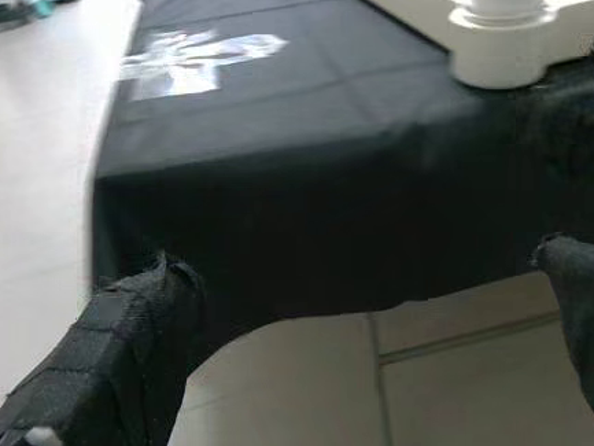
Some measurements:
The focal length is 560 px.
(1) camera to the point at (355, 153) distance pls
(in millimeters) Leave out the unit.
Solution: 281
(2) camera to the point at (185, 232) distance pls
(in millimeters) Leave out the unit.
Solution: 290
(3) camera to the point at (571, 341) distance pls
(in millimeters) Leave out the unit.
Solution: 90
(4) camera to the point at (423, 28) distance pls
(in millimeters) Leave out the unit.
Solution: 373
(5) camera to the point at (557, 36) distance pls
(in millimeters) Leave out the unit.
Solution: 277
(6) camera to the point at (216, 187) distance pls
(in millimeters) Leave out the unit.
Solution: 285
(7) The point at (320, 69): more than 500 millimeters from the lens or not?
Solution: no
